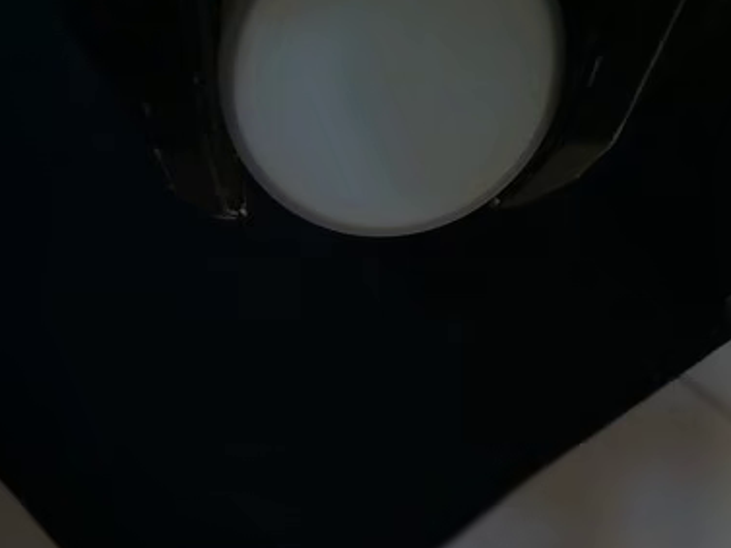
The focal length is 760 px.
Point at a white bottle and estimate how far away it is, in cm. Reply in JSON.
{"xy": [388, 64], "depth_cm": 7.4}
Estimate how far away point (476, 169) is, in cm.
8.0
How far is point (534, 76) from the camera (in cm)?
7.5
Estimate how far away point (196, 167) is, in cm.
8.9
